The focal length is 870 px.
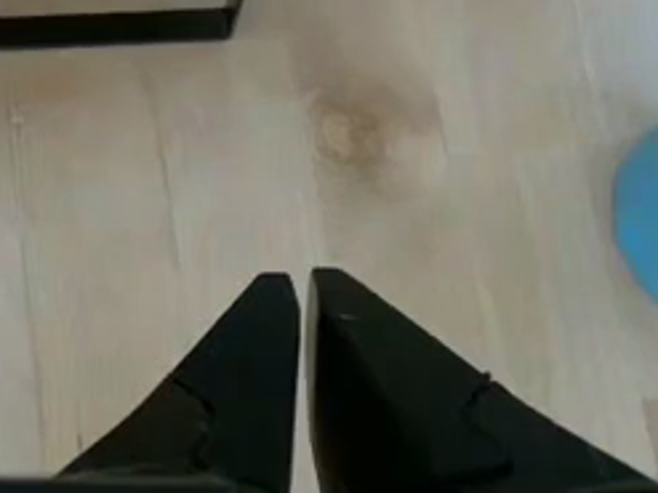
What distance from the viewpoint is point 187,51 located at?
10.90 inches

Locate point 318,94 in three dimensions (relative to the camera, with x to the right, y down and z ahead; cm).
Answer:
(-0.4, -5.1, 28.5)

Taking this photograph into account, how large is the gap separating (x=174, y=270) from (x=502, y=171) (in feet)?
0.376

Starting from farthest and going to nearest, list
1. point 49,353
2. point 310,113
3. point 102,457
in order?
point 310,113
point 49,353
point 102,457

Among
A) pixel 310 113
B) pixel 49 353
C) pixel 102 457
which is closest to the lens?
pixel 102 457

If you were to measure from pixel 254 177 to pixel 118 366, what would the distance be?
73mm

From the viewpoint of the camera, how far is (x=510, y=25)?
1.001 ft

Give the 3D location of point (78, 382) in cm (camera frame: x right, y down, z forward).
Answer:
(-7.5, 4.1, 25.6)

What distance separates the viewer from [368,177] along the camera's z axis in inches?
11.25

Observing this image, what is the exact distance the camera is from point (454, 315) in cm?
28.6

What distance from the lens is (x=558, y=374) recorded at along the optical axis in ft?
0.957

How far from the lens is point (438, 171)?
0.957ft

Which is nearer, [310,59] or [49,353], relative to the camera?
[49,353]

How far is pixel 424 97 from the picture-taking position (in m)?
0.294

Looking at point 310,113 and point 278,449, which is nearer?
point 278,449

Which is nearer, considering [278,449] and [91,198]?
[278,449]

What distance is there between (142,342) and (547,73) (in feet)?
0.543

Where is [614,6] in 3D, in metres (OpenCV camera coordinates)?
(0.101, -0.086, 0.316)

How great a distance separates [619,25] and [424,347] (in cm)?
26.3

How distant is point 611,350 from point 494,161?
72 millimetres

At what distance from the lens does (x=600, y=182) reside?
0.305m

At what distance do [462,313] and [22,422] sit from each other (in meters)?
0.140

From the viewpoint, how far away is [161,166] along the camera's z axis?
27.0 centimetres
